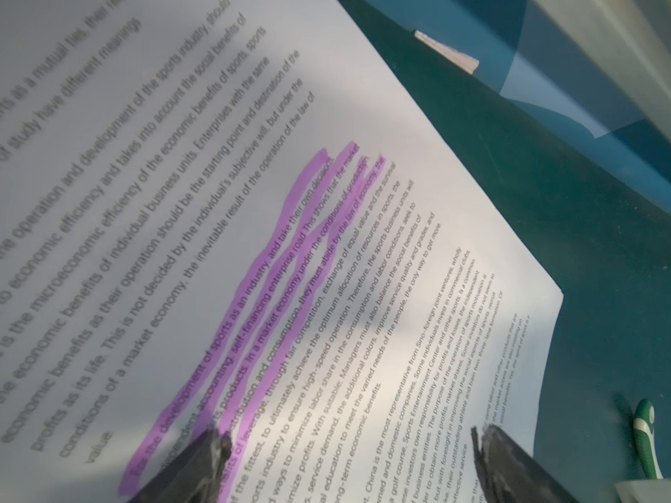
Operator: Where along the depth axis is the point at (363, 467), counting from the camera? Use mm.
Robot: 120 mm
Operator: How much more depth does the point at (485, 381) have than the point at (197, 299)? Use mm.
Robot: 59 mm
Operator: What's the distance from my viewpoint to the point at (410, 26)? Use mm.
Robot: 150 mm
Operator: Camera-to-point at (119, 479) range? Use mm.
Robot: 85 mm
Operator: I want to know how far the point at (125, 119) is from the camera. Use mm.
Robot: 94 mm
